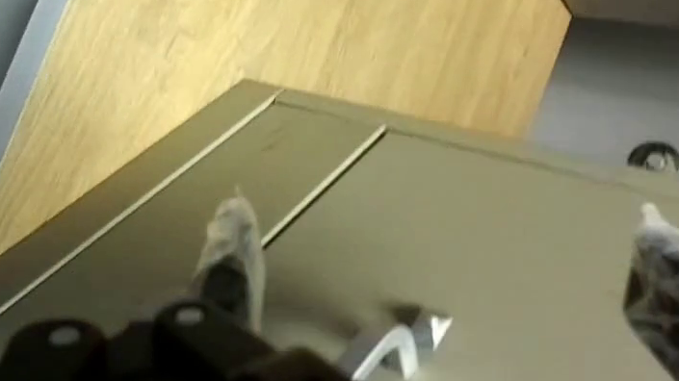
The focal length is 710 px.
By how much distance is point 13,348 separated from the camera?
103 millimetres

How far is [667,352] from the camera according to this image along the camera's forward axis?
0.147 m

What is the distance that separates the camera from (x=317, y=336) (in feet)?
1.020

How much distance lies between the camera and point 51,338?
0.341 feet

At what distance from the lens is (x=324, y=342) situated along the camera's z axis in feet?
1.009

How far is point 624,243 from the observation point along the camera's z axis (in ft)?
1.105
